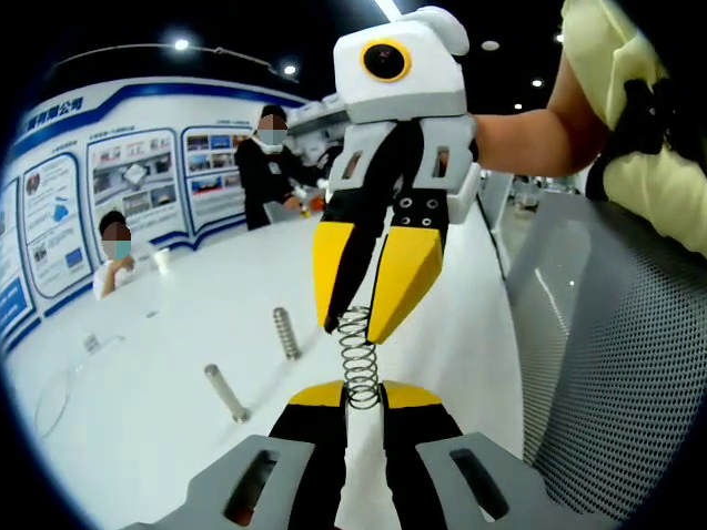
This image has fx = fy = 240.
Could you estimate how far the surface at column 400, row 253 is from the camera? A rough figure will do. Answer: approximately 9 cm
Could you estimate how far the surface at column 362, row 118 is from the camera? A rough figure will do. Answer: approximately 13 cm
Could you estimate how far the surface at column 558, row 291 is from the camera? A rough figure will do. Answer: approximately 20 cm
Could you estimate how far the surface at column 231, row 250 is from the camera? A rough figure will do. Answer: approximately 82 cm
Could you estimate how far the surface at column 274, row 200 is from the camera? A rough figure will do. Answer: approximately 141 cm
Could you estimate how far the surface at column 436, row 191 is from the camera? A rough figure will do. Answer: approximately 9 cm
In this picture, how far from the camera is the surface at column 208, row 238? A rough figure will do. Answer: approximately 208 cm
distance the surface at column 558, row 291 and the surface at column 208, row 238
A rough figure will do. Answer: approximately 258 cm
